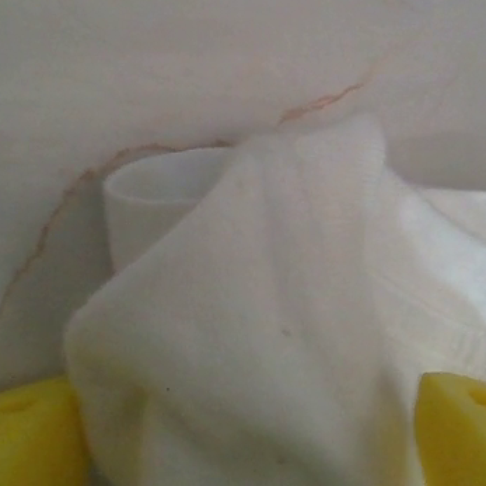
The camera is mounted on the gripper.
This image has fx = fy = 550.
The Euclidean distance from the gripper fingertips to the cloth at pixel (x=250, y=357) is 0.007 m.
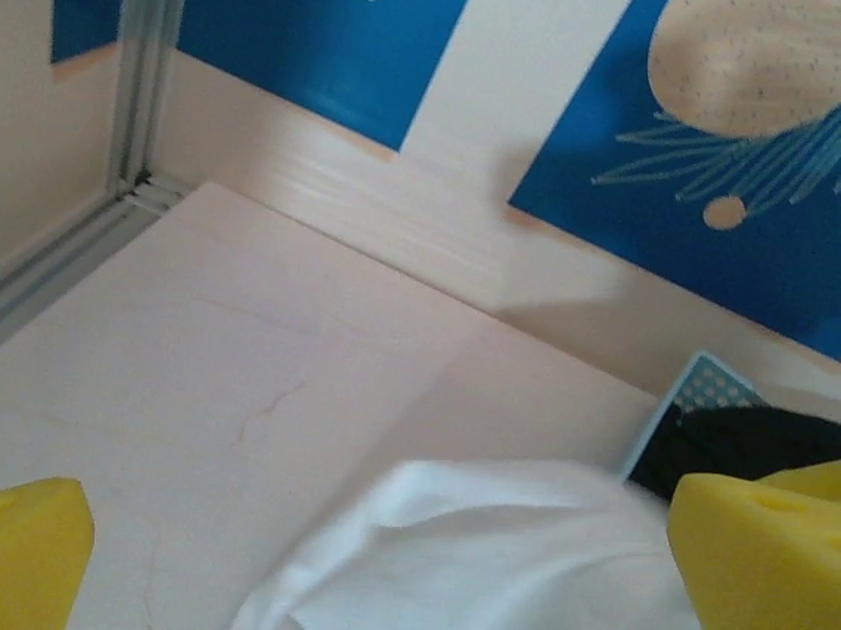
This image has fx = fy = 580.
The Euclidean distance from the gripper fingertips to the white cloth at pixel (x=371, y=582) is 0.303 m.
